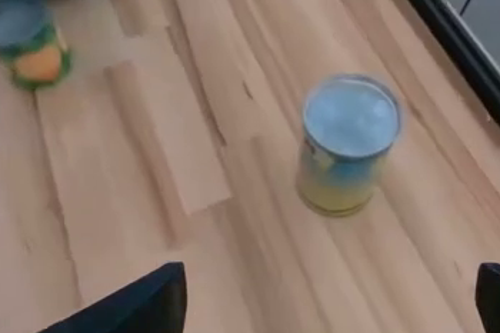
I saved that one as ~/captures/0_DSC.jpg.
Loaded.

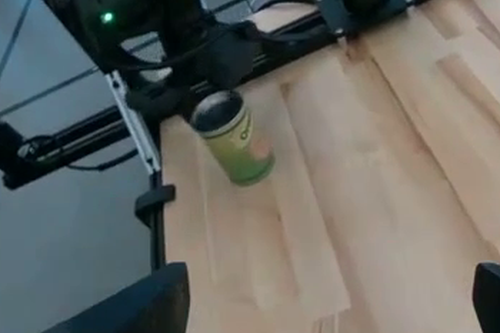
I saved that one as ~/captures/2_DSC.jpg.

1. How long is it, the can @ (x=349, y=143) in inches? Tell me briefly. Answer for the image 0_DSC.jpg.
Looks like 4.3 inches.
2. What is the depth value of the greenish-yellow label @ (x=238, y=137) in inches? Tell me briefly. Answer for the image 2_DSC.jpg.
Roughly 20.9 inches from the viewpoint.
